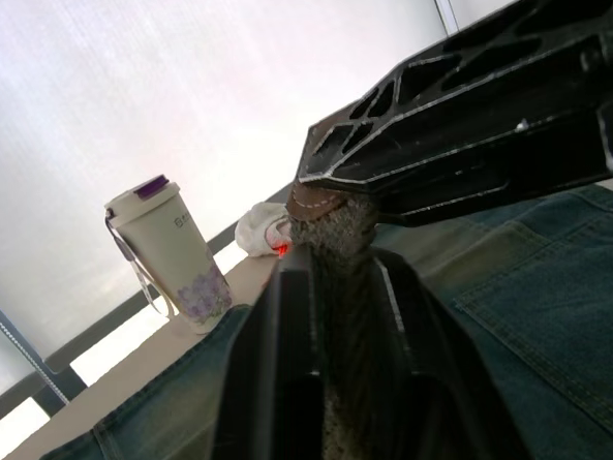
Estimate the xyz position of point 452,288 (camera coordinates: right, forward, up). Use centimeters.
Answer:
(11.8, 33.0, -4.8)

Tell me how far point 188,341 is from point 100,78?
1.702 ft

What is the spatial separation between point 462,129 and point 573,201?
36.2 cm

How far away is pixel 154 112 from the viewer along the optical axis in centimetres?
77.1

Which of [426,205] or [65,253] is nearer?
[426,205]

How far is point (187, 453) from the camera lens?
302mm

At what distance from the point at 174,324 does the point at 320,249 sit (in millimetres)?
518

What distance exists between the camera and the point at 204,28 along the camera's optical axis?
826mm

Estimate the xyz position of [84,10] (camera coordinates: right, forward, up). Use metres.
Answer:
(-0.388, 0.693, 0.382)

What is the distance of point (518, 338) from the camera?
0.848 ft

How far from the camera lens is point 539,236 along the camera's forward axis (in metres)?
0.34

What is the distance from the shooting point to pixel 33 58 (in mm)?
653

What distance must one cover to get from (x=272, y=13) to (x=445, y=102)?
0.97 m

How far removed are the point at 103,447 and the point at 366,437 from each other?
0.40 m

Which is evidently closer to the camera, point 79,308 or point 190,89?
point 79,308

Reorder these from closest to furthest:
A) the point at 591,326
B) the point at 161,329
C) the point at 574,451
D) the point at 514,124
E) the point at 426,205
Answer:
the point at 514,124, the point at 426,205, the point at 574,451, the point at 591,326, the point at 161,329

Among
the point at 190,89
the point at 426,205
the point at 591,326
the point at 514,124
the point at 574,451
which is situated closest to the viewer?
the point at 514,124

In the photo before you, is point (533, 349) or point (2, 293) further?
point (2, 293)

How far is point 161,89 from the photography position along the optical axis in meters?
0.78

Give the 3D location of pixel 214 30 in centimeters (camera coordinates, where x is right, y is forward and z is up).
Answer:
(-19.4, 83.9, 41.7)

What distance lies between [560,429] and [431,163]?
19.7 centimetres

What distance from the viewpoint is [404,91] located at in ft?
0.28

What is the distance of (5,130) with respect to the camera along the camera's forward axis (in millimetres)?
629
